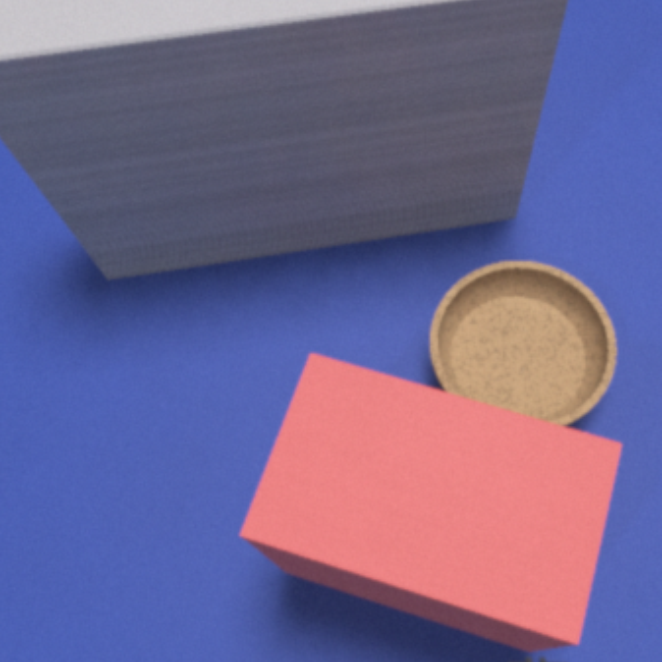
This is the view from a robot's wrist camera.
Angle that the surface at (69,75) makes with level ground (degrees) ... 90
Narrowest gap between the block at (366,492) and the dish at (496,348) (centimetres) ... 1.5
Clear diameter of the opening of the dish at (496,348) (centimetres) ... 6.0
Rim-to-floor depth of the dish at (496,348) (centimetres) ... 1.3
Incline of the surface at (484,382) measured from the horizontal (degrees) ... 0
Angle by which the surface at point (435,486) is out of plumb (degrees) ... 90
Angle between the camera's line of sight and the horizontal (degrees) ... 65
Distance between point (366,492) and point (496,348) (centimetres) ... 10.9
